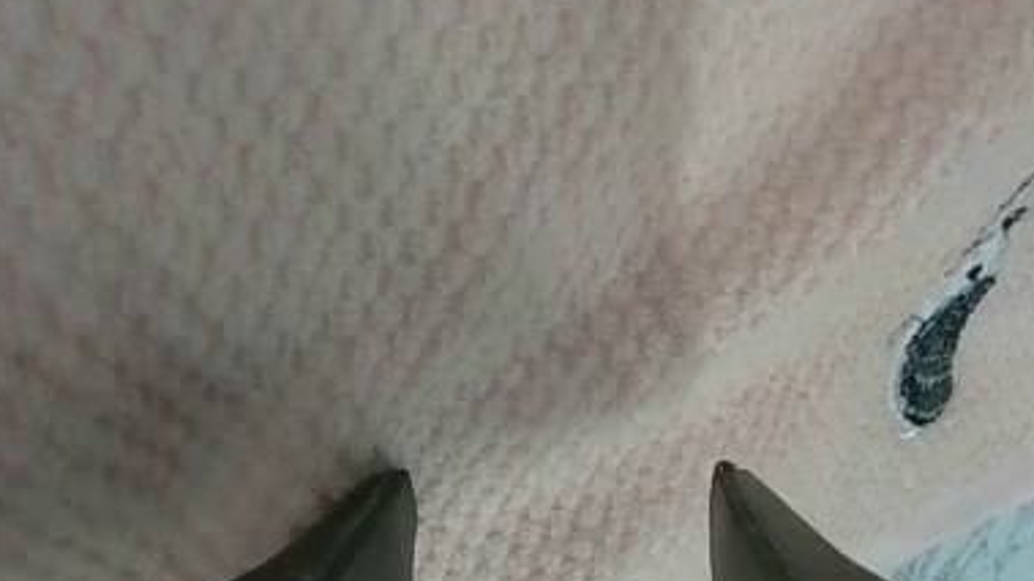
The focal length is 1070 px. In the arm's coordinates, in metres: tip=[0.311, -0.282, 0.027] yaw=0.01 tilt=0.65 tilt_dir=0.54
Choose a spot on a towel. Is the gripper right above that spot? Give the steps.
Towel: at (219, 110)
Going straight down, the gripper lands at: (516, 457)
Gap right in the picture ≈ -0.032 m
Gap up in the picture ≈ 0.059 m
Picture right, in the arm's axes = (cos(yaw), sin(yaw)) = (cos(0.01), sin(0.01)) = (1.000, 0.010)
Picture up, in the arm's axes = (-sin(yaw), cos(yaw)) = (-0.010, 1.000)
Move = gap right × picture right + gap up × picture up = -0.032 × (1.000, 0.010) + 0.059 × (-0.010, 1.000) = (-0.033, 0.059) m
Goal = tip + move = (0.311, -0.282) + (-0.033, 0.059) = (0.278, -0.223) m
Distance to move = √((-0.033)² + 0.059²) = 0.068 m
Lined up (within 0.02 m)? 0.068 ≥ 0.02, so no
